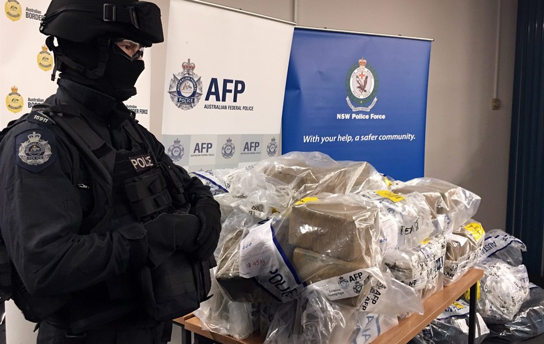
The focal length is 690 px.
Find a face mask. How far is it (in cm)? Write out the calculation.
Position in the image: (122, 73)
Endpoints: (114, 43), (125, 100)
Size in pixels = √((125 − 114)² + (100 − 43)²) = 58 px
Physical size ≈ 16.5 cm
Depth = focal length × physical size / size in pixels = 690 × 16.5 / 58 = 196.3 cm
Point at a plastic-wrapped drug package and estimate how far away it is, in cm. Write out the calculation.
Position in the image: (232, 262)
Endpoints: (232, 212), (242, 301)
Size in pixels = √((242 − 232)² + (301 − 212)²) = 90 px
Physical size ≈ 28.7 cm
Depth = focal length × physical size / size in pixels = 690 × 28.7 / 90 = 220.0 cm
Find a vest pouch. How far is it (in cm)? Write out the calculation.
Position in the image: (175, 286)
Endpoints: (145, 306), (209, 265)
Size in pixels = √((209 − 145)² + (306 − 265)²) = 76 px
Physical size ≈ 21.1 cm
Depth = focal length × physical size / size in pixels = 690 × 21.1 / 76 = 191.6 cm
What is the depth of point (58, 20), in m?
1.88
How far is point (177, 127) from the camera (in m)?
3.20
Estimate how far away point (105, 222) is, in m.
1.88
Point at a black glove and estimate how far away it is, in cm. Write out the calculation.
Position in the image: (207, 227)
Endpoints: (205, 259), (209, 198)
Size in pixels = √((209 − 205)² + (259 − 198)²) = 61 px
Physical size ≈ 17.8 cm
Depth = focal length × physical size / size in pixels = 690 × 17.8 / 61 = 201.3 cm
